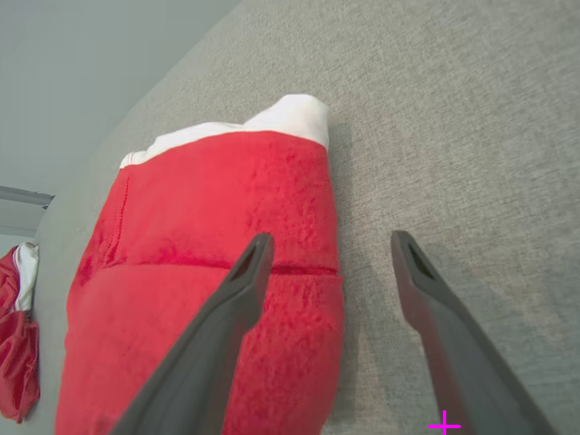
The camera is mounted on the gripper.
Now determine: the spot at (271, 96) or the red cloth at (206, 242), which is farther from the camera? It would be the spot at (271, 96).
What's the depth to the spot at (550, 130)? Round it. It's about 4 in away.
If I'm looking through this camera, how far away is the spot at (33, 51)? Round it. Depth: 22 in.
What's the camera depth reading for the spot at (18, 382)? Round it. Somewhere near 15 in.
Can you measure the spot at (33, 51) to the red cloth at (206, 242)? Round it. Looks like 27 in.
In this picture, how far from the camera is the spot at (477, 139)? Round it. Depth: 4 in.
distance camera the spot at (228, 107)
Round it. It's 9 in away.
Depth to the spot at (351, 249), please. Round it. That's 5 in.
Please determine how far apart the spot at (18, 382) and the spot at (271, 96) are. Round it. I get 19 in.
